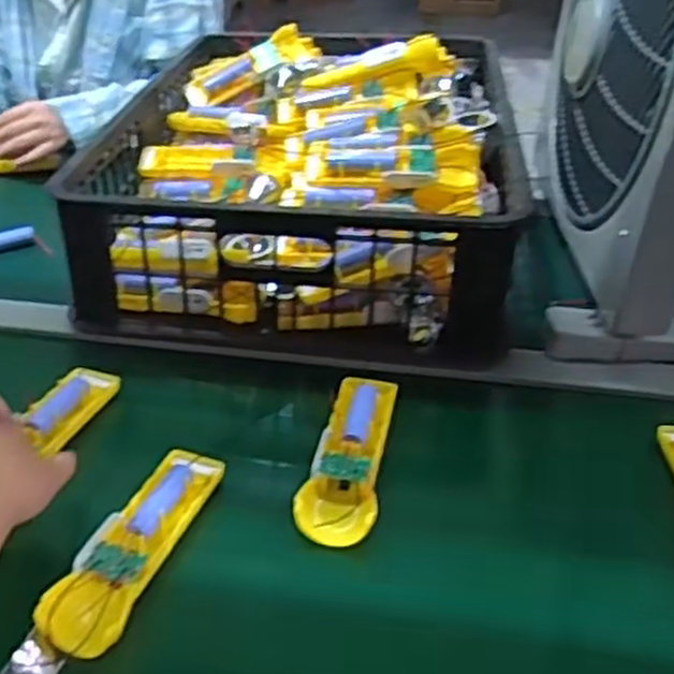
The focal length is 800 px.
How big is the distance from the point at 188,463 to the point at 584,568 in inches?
16.01

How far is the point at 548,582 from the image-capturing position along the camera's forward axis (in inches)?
30.94

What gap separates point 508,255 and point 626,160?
0.113 m

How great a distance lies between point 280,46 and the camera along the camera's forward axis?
1006 millimetres

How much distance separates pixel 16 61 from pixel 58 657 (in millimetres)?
969

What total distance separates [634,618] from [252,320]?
42.0cm

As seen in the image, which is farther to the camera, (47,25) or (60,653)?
(47,25)

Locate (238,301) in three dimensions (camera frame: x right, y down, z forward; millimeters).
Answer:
(-88, -32, 701)

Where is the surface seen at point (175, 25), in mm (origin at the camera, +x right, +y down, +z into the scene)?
(-222, -426, 1069)

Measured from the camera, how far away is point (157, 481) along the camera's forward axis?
21.83 inches

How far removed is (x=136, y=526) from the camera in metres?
0.509

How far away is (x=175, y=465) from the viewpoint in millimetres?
565

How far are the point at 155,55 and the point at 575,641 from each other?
34.57 inches

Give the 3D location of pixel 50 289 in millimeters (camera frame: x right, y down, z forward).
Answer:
(-315, -53, 852)

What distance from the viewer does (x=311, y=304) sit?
0.688 meters

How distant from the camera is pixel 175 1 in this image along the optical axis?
3.481 feet

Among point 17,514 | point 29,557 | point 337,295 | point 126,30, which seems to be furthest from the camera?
point 126,30

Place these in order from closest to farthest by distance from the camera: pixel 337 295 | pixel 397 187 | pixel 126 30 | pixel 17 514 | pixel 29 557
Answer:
pixel 17 514 < pixel 29 557 < pixel 337 295 < pixel 397 187 < pixel 126 30

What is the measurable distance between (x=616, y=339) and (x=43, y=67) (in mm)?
899

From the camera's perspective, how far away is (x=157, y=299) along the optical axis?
0.699 m

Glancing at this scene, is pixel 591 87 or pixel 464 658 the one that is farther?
pixel 464 658

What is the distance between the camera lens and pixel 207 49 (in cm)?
102.6

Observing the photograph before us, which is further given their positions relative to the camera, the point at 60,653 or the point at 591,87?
the point at 591,87
